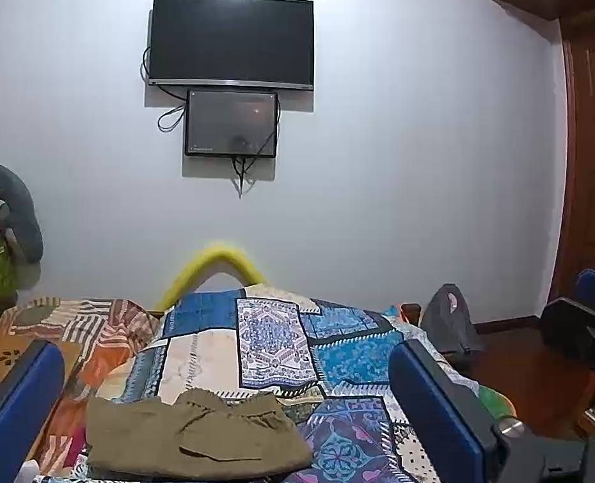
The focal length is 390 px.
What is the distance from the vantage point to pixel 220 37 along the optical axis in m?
1.51

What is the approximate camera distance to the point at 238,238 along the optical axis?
1.79 metres

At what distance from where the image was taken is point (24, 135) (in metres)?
1.46

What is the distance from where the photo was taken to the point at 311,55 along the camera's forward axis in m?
1.62

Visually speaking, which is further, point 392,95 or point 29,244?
point 392,95

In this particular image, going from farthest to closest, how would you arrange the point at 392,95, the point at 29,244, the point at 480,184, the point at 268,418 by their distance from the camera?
the point at 480,184 > the point at 392,95 > the point at 29,244 > the point at 268,418

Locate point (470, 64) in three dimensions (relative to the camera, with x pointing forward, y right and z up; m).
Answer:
(1.864, 0.992, 0.945)

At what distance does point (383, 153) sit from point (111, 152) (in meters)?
1.27

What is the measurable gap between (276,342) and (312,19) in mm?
1414

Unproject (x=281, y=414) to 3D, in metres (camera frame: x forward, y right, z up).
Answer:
(0.585, -0.018, -0.276)

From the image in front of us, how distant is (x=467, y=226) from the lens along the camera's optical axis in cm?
205.5

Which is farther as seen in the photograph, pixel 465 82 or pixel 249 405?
pixel 465 82

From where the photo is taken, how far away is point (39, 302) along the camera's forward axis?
108.6 cm

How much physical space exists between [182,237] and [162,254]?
126mm

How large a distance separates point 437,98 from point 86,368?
76.14 inches

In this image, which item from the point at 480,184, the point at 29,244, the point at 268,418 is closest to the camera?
the point at 268,418

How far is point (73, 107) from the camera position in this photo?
4.892 feet

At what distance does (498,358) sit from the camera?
6.347 feet

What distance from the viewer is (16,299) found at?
1.56 meters

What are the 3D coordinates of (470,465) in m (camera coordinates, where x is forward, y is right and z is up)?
(0.079, 0.045, -0.054)

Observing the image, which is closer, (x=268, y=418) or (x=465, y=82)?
(x=268, y=418)

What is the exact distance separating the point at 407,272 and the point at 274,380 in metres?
1.39

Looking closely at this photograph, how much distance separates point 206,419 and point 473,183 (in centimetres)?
192.1
